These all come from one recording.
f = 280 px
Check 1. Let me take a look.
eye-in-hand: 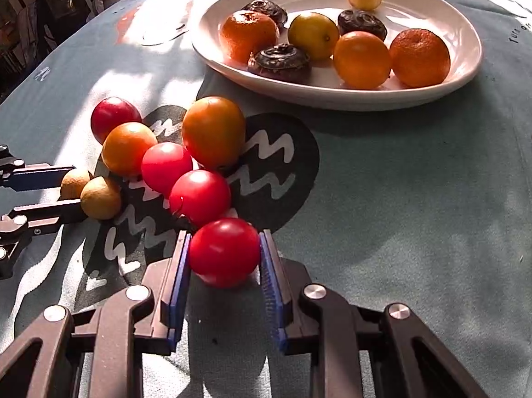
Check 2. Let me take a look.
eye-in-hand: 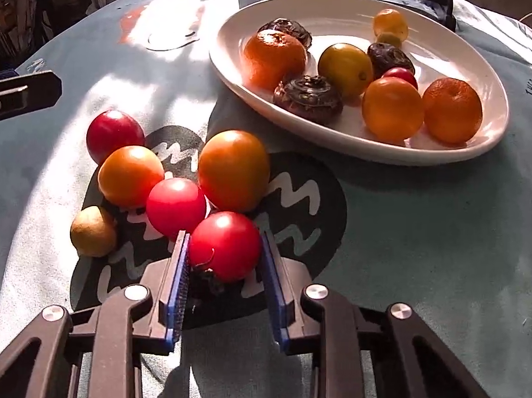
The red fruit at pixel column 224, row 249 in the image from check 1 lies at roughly 106 millimetres from the camera.
